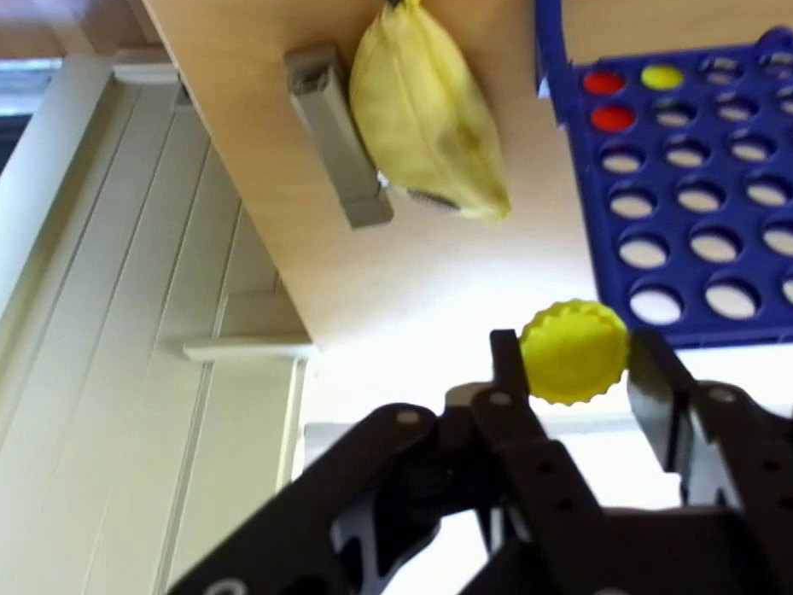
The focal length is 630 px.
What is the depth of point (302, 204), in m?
0.560
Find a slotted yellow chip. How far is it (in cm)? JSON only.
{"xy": [661, 76], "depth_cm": 37.6}
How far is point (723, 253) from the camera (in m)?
0.312
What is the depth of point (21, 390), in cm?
88.6
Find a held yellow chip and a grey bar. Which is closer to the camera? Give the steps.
Held yellow chip: at (574, 351), depth: about 17.9 cm
Grey bar: at (336, 139), depth: about 44.1 cm
Depths: 17.9 < 44.1
Answer: held yellow chip
